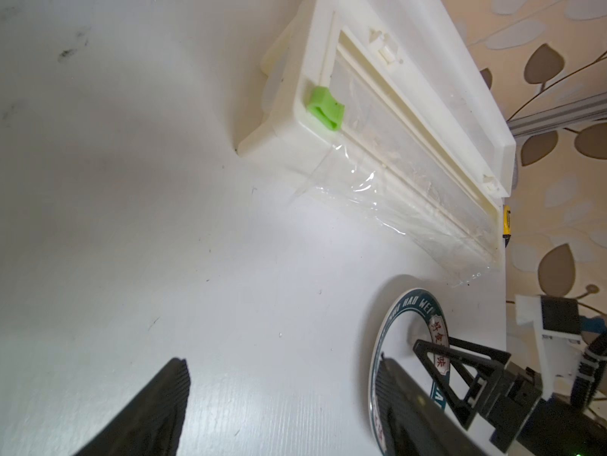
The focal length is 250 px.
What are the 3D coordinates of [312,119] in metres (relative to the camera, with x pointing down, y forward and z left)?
(-0.052, 0.131, -0.004)

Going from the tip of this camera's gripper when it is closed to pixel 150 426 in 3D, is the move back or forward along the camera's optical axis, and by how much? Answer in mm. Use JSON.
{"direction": "back", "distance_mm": 29}

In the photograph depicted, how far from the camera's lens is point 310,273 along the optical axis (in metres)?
0.23

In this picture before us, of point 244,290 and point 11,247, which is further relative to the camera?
point 244,290

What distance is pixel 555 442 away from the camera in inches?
9.97

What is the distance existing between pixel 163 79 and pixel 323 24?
10.2 cm

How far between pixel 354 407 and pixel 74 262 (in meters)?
0.27

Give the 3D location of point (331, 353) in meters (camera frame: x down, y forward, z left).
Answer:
(0.111, 0.242, -0.024)

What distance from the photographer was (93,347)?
0.418 feet

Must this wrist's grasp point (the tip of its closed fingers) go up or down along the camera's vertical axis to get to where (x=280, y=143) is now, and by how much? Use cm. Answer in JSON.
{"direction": "up", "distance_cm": 9.6}

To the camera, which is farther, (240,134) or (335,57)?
(240,134)

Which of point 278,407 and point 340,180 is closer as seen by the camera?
point 340,180

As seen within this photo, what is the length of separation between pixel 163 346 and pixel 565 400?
14.56 inches

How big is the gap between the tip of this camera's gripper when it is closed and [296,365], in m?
0.13

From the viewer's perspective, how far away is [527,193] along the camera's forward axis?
0.66 meters

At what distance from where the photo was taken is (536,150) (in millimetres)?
657

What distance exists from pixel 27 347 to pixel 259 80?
0.698ft

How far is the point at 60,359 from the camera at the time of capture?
0.12 m

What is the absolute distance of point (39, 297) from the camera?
0.11 metres

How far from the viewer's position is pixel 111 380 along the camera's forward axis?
132 millimetres

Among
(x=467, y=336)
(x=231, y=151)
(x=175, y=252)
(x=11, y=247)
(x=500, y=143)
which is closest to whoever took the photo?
(x=11, y=247)

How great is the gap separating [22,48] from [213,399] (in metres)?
0.21

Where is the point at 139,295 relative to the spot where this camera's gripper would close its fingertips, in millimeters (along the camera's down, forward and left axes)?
(-13, 47, 90)

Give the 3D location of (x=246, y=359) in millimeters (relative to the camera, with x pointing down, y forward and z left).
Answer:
(91, 186, 43)

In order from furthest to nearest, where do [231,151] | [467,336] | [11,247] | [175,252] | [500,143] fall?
[467,336] > [500,143] > [231,151] > [175,252] > [11,247]

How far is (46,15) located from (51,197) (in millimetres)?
88

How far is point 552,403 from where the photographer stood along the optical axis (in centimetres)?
26.1
